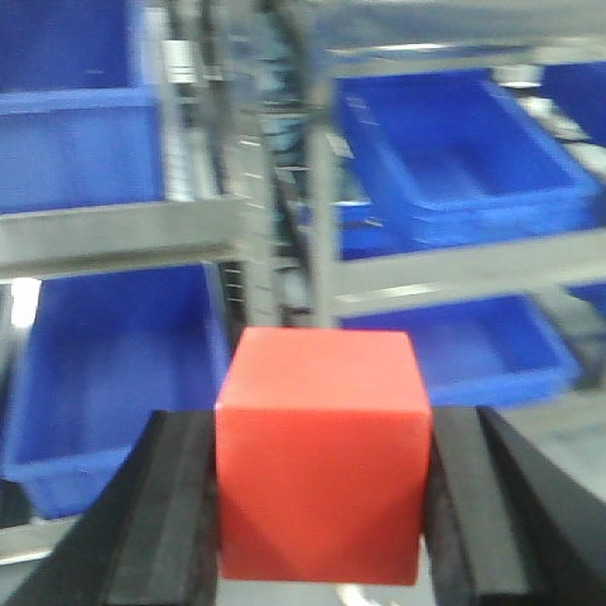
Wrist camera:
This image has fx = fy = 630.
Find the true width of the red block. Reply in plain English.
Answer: Around 3.4 cm across.
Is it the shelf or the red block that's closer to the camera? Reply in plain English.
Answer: The closer one is the red block.
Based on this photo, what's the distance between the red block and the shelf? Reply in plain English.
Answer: Looks like 74.9 cm.
